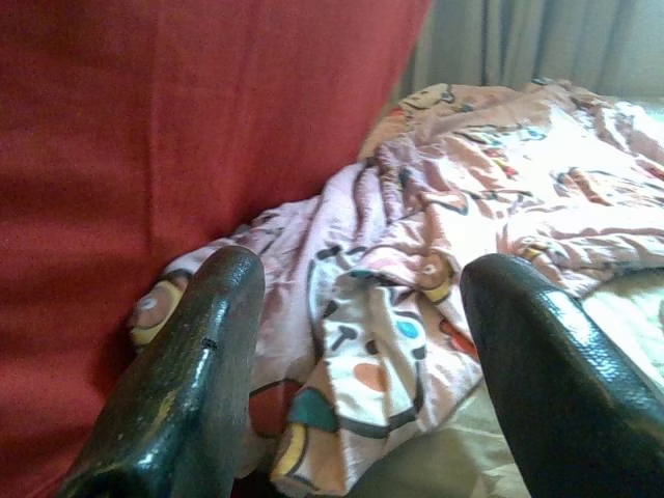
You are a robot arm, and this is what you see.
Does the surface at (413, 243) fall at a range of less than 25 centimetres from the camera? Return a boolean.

false

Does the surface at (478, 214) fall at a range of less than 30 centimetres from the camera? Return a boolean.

false

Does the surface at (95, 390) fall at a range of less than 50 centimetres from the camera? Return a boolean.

true

